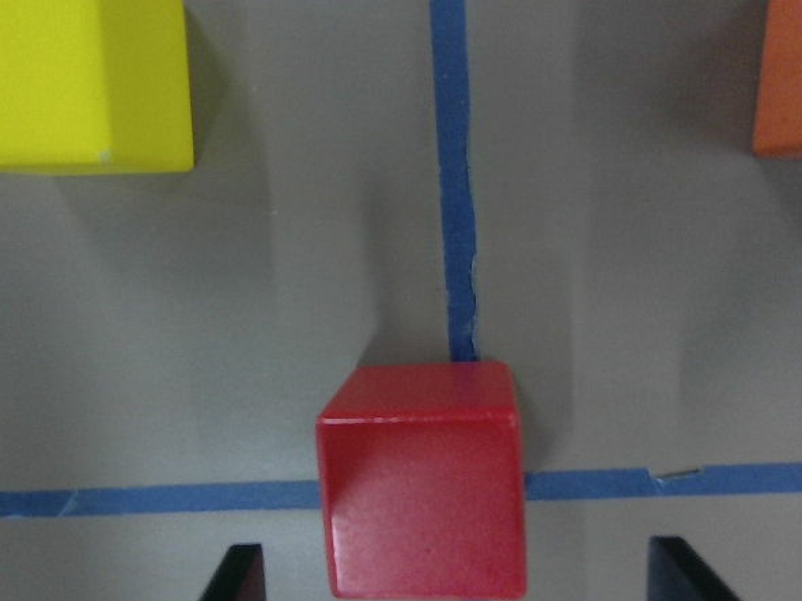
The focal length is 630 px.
Q: If the end effector should aim straight at the red block at x=419, y=441, what in-plane move is needed?
A: Left by 0.8 cm, then up by 3.1 cm.
